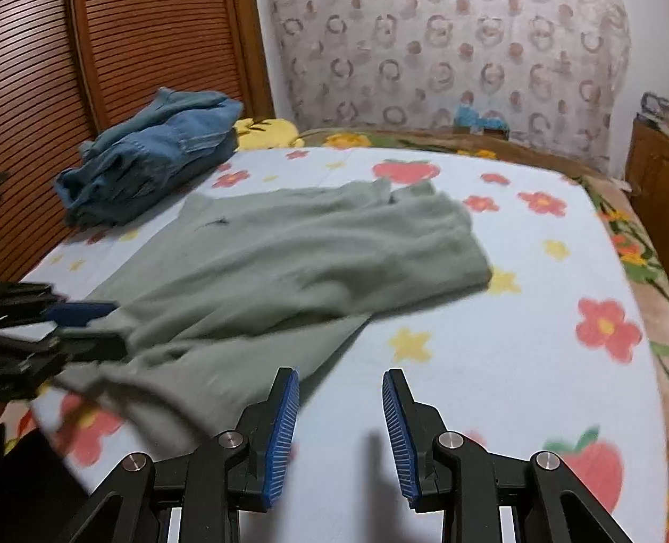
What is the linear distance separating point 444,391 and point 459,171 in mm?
308

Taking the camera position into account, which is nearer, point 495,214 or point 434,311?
point 434,311

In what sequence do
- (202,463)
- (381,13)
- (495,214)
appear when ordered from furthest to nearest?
(381,13), (495,214), (202,463)

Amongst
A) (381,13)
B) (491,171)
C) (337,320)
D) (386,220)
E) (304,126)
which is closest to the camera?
(337,320)

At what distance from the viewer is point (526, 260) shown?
0.246 metres

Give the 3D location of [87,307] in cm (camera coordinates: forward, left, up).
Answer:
(18.7, 17.8, -2.2)

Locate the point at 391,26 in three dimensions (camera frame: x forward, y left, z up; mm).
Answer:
(1592, -333, 1518)

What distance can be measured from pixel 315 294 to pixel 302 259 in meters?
0.028

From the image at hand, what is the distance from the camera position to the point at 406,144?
1.266m

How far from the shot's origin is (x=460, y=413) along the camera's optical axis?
6.18 inches

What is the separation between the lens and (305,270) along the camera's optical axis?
0.674ft

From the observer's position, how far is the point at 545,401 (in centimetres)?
15.0

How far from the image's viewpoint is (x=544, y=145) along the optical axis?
64.03 inches

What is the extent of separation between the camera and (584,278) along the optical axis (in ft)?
0.724

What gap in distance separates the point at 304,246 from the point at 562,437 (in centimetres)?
20.1

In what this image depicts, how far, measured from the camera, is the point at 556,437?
13.2 centimetres

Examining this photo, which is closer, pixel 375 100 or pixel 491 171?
pixel 491 171

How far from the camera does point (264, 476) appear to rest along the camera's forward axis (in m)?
0.067

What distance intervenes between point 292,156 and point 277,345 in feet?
1.184

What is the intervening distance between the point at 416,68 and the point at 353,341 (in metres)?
2.055

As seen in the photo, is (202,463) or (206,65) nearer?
(202,463)

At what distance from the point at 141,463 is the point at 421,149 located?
1340 mm

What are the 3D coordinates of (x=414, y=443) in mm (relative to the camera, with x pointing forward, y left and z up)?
(76, -21, -45)
